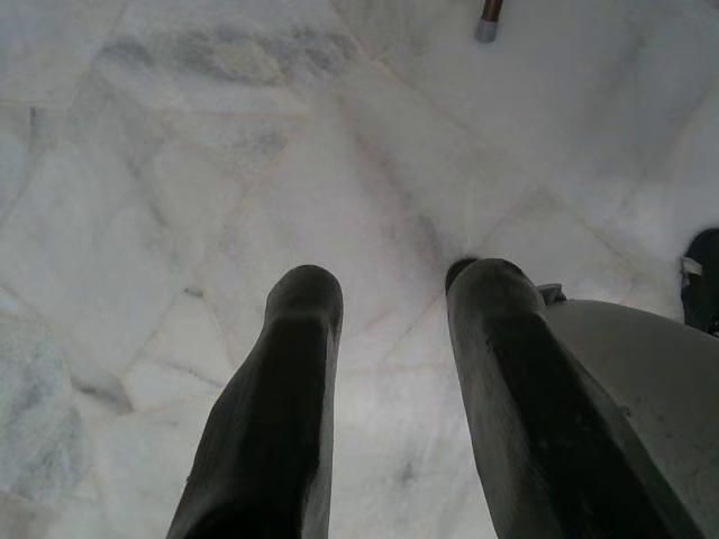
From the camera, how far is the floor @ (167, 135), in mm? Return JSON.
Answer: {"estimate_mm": 630}
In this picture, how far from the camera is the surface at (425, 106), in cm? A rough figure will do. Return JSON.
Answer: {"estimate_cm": 57}
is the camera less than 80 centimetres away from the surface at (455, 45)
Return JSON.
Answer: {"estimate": true}
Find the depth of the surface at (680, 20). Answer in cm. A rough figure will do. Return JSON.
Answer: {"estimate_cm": 53}
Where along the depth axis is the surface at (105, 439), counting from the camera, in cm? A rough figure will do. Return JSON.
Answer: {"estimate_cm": 70}
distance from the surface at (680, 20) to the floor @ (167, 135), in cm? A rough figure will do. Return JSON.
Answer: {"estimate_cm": 65}
